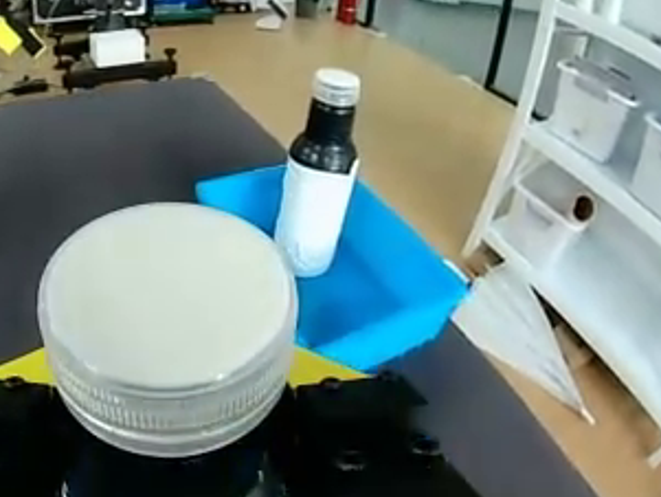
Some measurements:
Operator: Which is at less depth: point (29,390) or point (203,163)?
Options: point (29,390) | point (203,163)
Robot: point (29,390)
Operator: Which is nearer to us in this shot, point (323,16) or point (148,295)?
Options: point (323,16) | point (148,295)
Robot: point (148,295)
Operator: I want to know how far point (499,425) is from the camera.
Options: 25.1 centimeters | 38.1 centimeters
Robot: 38.1 centimeters
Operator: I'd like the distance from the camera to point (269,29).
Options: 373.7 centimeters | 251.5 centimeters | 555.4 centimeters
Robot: 373.7 centimeters
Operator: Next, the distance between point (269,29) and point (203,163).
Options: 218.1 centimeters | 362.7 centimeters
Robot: 362.7 centimeters
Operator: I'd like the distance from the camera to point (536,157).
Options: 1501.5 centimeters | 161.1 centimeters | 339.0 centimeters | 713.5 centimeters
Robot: 161.1 centimeters
